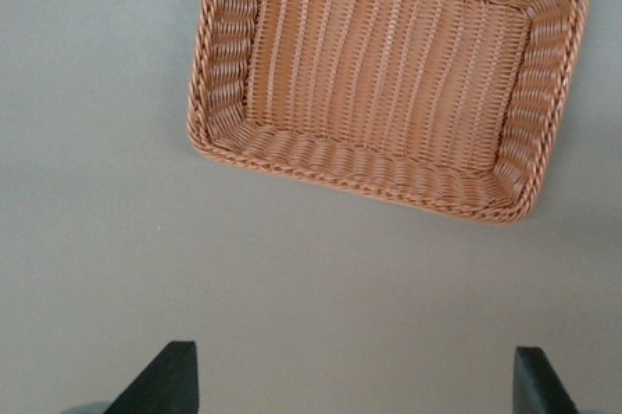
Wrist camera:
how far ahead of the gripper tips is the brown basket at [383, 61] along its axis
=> 40 cm
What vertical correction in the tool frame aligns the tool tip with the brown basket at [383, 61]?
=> 14 cm up
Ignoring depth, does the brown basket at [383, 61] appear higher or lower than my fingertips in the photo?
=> higher
